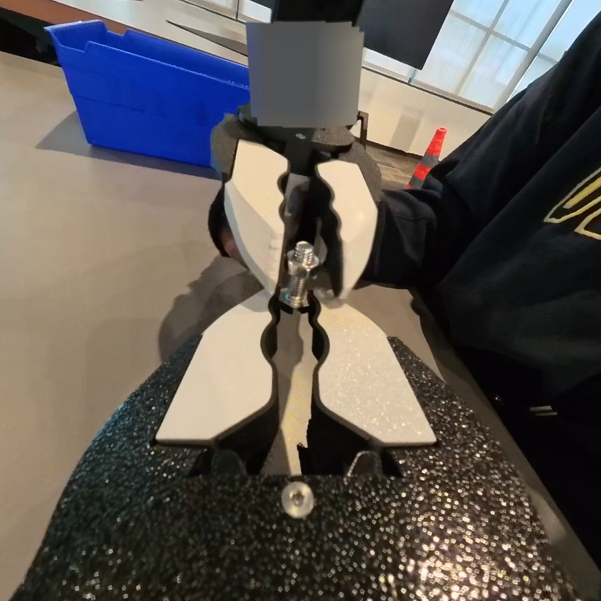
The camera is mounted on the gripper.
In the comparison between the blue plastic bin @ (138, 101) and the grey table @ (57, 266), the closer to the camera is the grey table.
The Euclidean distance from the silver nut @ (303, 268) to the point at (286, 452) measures 10.9 cm.
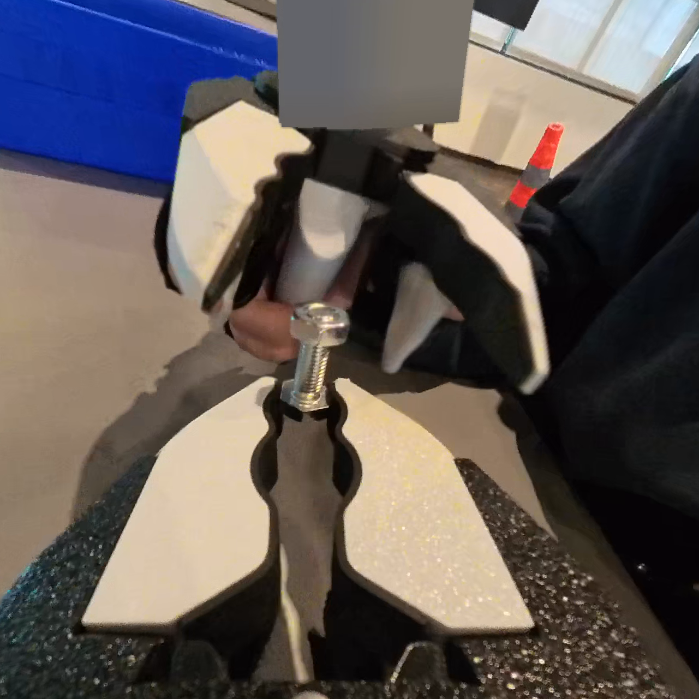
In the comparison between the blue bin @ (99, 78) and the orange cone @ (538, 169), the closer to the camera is the blue bin.
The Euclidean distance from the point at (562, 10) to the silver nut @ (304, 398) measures 482.1 cm.
